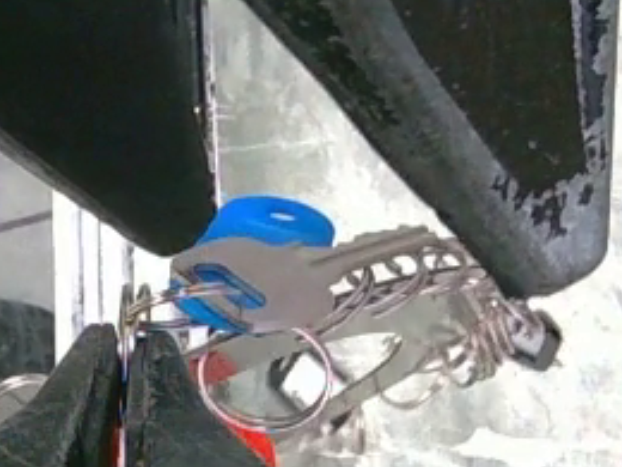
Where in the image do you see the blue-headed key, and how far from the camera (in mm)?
(252, 255), 149 millimetres
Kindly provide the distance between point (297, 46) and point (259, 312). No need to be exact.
73 millimetres
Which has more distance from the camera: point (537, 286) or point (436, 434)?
point (436, 434)
